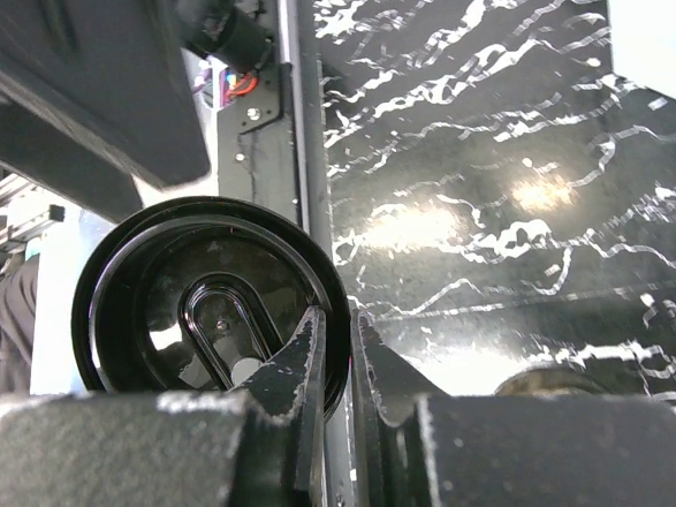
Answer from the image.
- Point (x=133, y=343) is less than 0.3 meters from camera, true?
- Yes
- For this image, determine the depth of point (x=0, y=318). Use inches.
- 37.2 inches
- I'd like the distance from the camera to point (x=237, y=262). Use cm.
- 15.2 centimeters
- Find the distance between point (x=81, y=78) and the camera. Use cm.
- 9.3 centimeters
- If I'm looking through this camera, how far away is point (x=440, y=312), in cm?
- 39.0 centimeters
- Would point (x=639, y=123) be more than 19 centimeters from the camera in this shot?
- Yes
